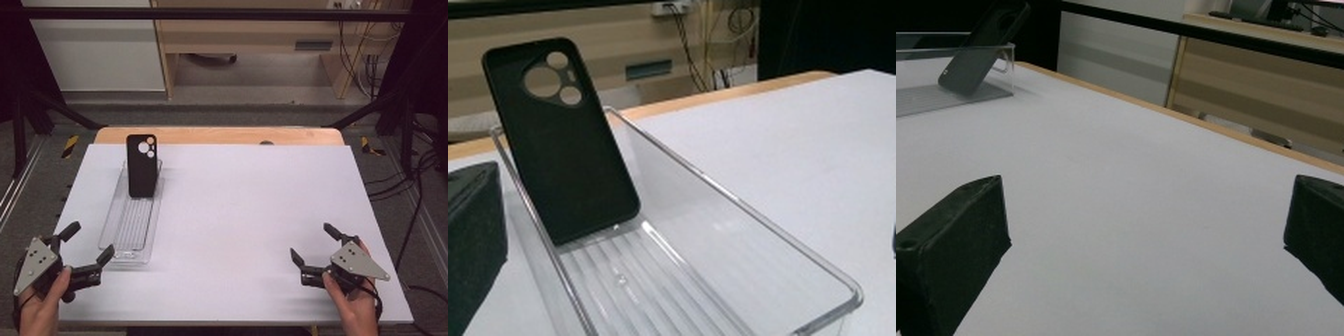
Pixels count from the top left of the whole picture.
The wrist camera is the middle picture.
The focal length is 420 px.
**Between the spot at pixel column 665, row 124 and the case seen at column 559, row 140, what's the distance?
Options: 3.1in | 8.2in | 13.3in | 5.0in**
8.2in

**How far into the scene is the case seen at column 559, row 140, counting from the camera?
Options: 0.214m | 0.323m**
0.323m

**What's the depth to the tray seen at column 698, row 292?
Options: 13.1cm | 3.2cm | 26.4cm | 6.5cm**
26.4cm

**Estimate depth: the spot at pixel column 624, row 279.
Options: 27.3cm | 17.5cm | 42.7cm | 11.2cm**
27.3cm

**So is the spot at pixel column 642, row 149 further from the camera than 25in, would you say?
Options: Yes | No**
No

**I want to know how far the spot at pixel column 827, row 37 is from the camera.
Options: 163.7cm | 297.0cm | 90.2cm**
163.7cm

